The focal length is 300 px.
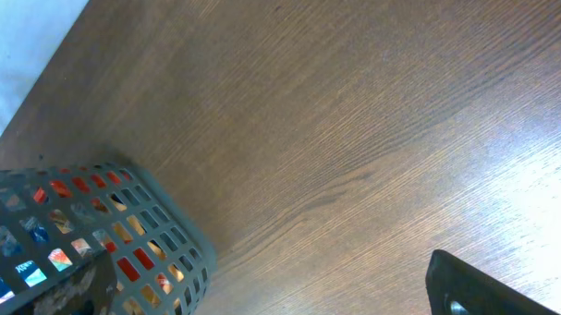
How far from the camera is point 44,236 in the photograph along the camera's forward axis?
0.252 metres

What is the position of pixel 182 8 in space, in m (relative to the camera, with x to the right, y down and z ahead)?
(-0.124, -0.189, 0.374)

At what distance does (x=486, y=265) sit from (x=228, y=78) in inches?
14.32

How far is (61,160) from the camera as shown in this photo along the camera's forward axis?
1.553ft

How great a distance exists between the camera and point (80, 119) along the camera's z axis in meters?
0.448

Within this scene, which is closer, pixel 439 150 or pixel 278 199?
pixel 439 150

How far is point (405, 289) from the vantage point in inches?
14.07

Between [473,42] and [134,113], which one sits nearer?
[473,42]

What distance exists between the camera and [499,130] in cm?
30.4

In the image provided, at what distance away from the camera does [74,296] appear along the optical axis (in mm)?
71

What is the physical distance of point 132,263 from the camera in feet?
0.985

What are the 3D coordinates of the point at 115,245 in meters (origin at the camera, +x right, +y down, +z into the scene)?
(-0.169, 0.090, 0.302)

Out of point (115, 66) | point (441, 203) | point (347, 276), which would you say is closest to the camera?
point (441, 203)

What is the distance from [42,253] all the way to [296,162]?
0.853 feet

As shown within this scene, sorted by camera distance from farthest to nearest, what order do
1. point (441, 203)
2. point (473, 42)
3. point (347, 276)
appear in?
point (347, 276), point (441, 203), point (473, 42)

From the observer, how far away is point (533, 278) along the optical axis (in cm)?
31.9

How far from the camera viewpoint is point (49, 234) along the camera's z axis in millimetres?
257

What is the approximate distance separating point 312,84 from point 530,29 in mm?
211

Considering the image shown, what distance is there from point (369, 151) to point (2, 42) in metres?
0.493

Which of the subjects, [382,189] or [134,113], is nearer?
[382,189]

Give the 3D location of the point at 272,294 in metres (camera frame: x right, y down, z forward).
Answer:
(-0.011, 0.186, 0.408)

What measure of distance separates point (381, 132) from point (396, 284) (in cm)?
18.2

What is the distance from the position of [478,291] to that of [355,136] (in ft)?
0.918
